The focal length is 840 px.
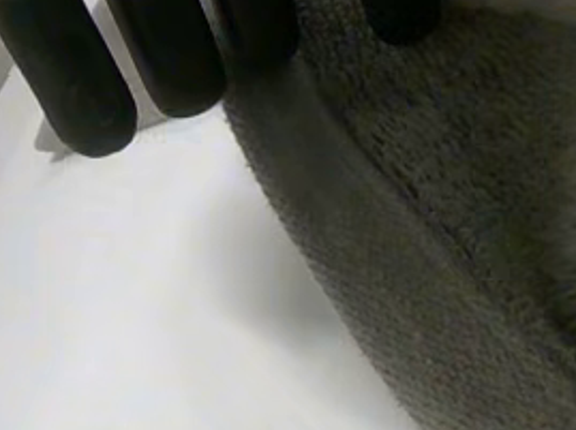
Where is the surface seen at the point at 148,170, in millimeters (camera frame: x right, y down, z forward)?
(-46, -15, 286)

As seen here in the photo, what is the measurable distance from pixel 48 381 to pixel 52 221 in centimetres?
9.4

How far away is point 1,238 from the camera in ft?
1.321

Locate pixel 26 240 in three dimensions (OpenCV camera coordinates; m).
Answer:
(-0.111, 0.011, 0.365)

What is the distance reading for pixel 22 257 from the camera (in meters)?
0.356

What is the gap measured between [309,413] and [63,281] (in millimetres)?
165

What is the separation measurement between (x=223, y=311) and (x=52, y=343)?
0.101 m

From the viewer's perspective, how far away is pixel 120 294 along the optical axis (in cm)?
25.6

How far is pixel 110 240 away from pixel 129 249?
2.0 centimetres

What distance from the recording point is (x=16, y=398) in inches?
11.21

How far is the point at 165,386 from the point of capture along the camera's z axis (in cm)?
21.0

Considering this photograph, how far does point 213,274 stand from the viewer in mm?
216

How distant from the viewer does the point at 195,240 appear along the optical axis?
0.766 ft

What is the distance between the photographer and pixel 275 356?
17.8 centimetres

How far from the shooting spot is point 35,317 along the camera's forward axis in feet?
1.012

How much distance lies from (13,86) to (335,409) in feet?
1.579

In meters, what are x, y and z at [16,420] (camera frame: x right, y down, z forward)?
(-0.087, 0.066, 0.277)
